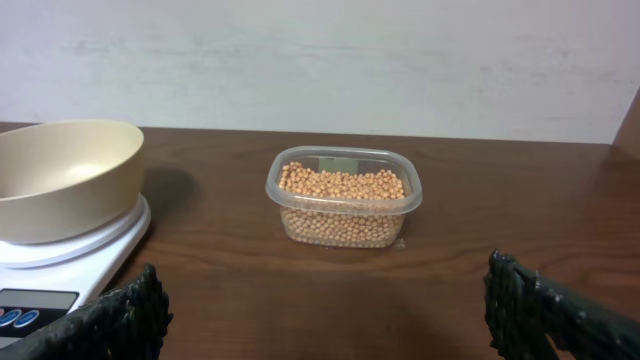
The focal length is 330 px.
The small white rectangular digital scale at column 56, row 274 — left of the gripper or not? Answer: yes
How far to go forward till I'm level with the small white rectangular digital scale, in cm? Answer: 14.8 centimetres from the fingertips.
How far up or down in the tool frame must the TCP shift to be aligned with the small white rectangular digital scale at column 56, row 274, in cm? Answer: You'd move 12.3 centimetres down.
